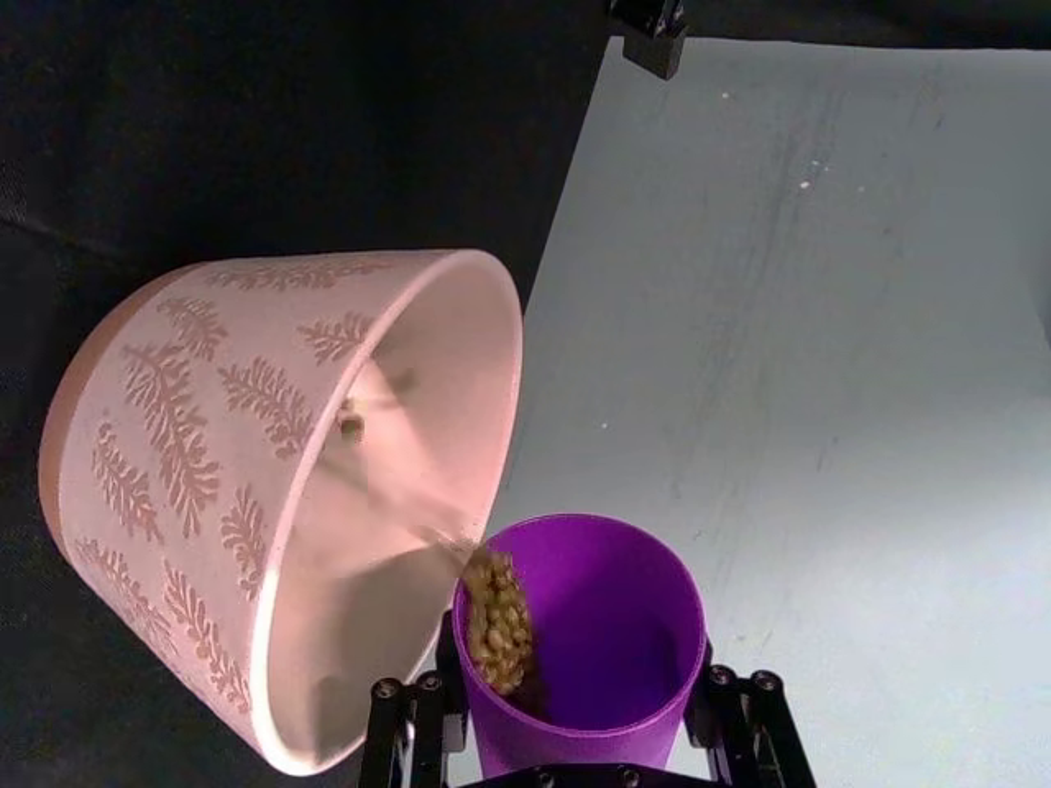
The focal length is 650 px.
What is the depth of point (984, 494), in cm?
65.0
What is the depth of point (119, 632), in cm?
18.7
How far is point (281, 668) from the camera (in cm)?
17.3
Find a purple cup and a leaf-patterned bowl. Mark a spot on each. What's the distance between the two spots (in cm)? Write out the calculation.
Purple cup: at (614, 603), depth ≈ 16.4 cm
Leaf-patterned bowl: at (268, 540), depth ≈ 10.8 cm
Difference in the image plane ≈ 7.2 cm
Depth difference = 16.4 − 10.8 = 5.6 cm
Distance = √(difference in the image plane² + depth difference²) = √(7.2² + 5.6²) = 9.1 cm
